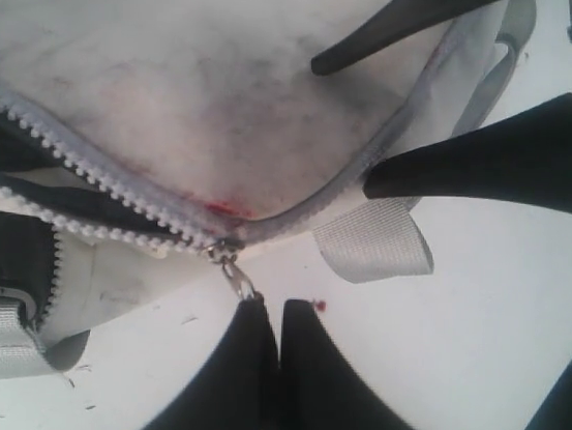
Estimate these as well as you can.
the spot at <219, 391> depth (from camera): 3.1 inches
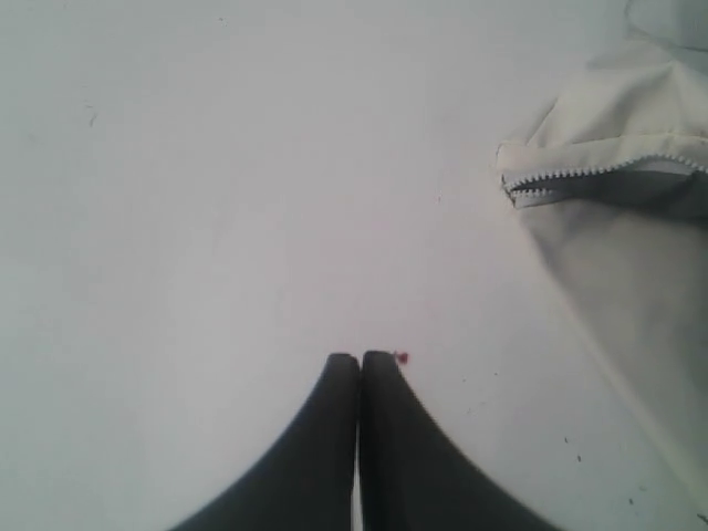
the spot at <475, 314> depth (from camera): 12.4 inches
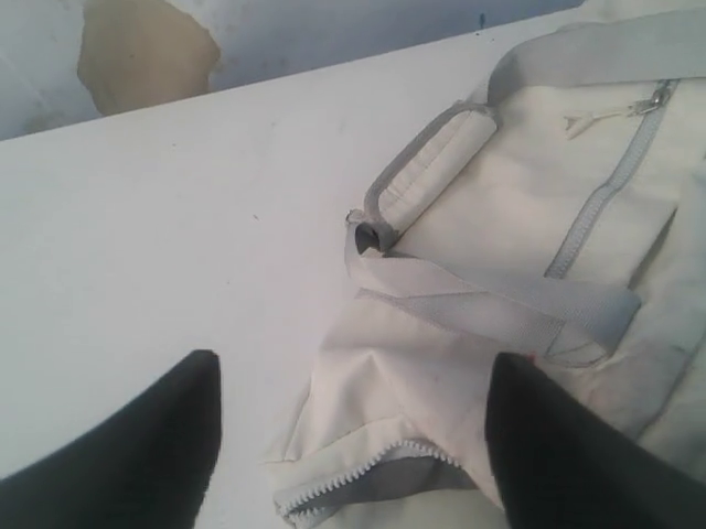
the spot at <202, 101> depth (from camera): 19.0 inches
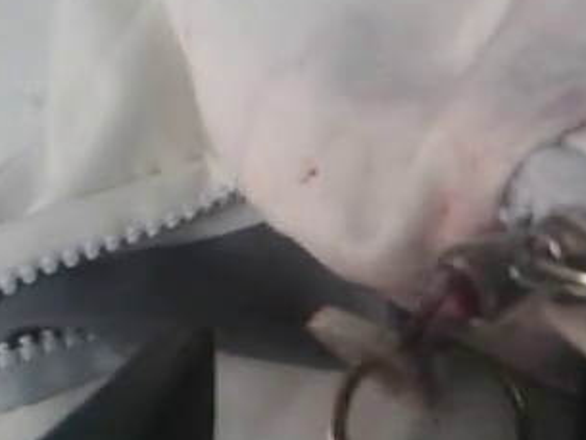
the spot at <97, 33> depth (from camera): 6.5 inches
